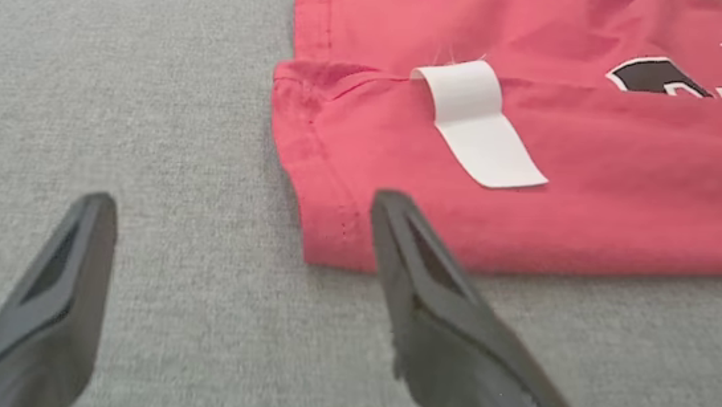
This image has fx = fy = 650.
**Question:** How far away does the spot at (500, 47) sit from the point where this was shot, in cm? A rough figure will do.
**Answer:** The camera is 32 cm from the spot at (500, 47).

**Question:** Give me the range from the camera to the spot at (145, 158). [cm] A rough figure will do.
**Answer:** 22 cm from the camera.

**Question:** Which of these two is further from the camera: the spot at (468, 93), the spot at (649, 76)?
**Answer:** Farther: the spot at (649, 76)

